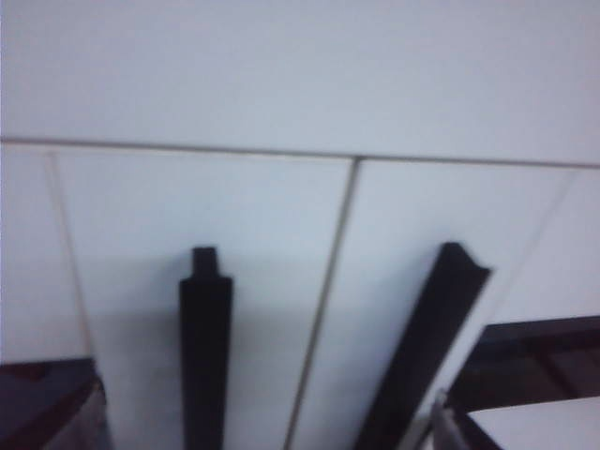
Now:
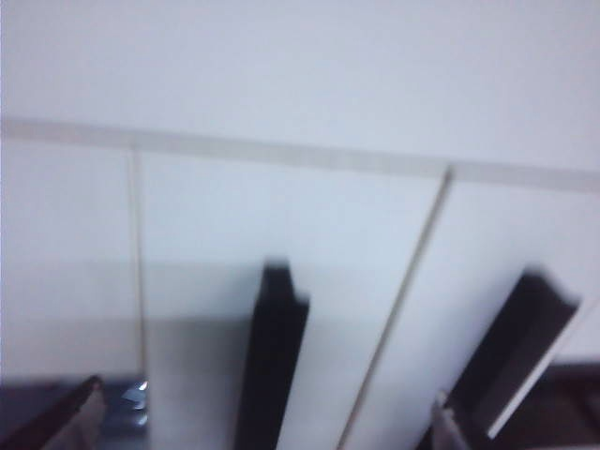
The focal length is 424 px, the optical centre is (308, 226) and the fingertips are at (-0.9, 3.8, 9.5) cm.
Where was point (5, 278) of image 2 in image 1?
out of view
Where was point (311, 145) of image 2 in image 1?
[222, 146]
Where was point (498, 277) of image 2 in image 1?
[421, 248]
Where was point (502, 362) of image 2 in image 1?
[432, 326]
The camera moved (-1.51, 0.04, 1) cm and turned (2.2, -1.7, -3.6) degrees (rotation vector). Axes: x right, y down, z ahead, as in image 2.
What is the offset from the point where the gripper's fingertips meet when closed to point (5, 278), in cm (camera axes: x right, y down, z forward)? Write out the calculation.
In image 1: out of view, so can't triangulate
Depth by eye ≈ 9.8 cm
Right of the camera = (x − centre x) × depth / focal length = (5 − 308) × 9.8 / 424 = -7.0 cm
Down from the camera = (y − centre y) × depth / focal length = (278 − 226) × 9.8 / 424 = 1.2 cm
From the fingertips = (right, down, depth) − fingertips = (-7.0, 1.2, 9.8) − (-0.9, 3.8, 9.5) = (-6.1, -2.6, 0.3) cm
Would the fingertips close on that exact spot? no
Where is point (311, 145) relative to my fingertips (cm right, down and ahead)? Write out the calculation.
In image 1: (222, 146)
Lens distortion: small
With the camera's turn undone = (222, 146) rotated by (-2.2, 1.7, 3.6) degrees = (240, 158)
Parallax in x = 240 − 311 = -71 px
Pixels from centre = 240 − 308 = -68 px
Depth = (focal length × move right − pixels from centre × move ahead) / parallax = (424 × (-1.51) − (-68) × 1) / (-71) = (-640.24 − (-68)) / (-71) = -572.24 / (-71) = 8.1 cm
Right of the camera = (x − centre x) × depth / focal length = (311 − 308) × 8.1 / 424 = 0.1 cm
Down from the camera = (y − centre y) × depth / focal length = (145 − 226) × 8.1 / 424 = -1.5 cm
From the fingertips = (right, down, depth) − fingertips = (0.1, -1.5, 8.1) − (-0.9, 3.8, 9.5) = (1.0, -5.3, -1.4) cm
Would the fingertips close on that exact spot? no
